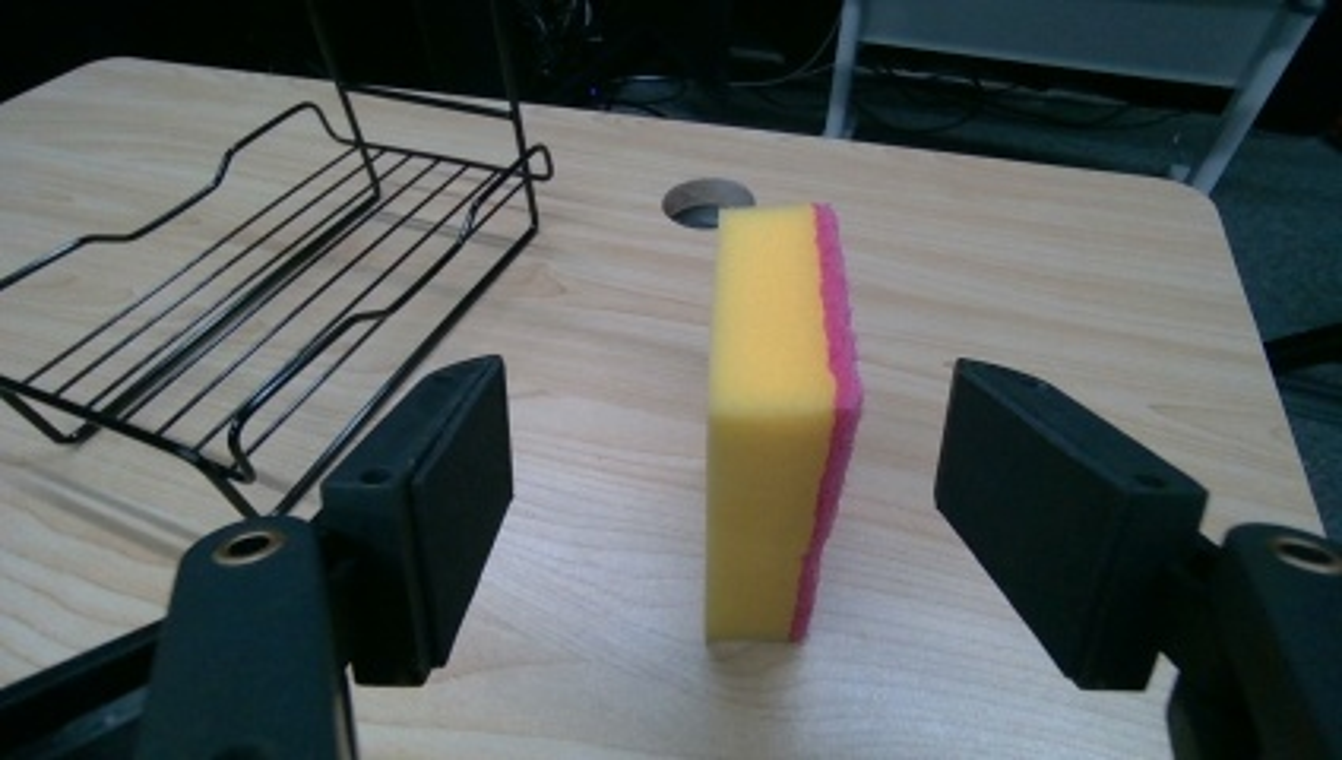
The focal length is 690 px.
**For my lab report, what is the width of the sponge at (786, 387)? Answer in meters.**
Maybe 0.028 meters.

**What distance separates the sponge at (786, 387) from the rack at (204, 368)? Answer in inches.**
Best guess: 11.3 inches.

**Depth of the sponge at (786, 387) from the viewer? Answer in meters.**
Its depth is about 0.133 meters.

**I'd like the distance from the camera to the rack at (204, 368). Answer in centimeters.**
30.5 centimeters from the camera.

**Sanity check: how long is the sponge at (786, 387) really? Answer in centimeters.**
Estimated 12.2 centimeters.

